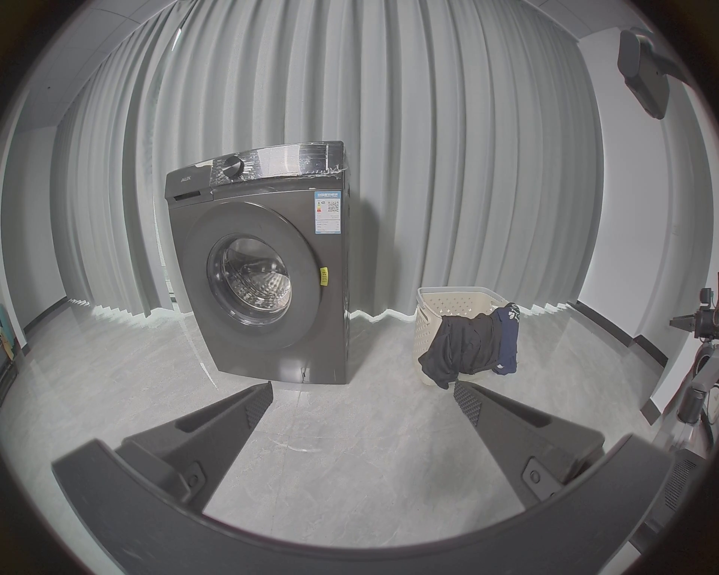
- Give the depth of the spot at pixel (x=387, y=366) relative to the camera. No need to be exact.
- 34 inches
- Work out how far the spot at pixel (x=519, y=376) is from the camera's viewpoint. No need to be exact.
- 28 inches
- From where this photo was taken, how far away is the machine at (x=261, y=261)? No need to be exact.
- 25 inches
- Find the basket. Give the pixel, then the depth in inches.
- (x=457, y=304), 34 inches
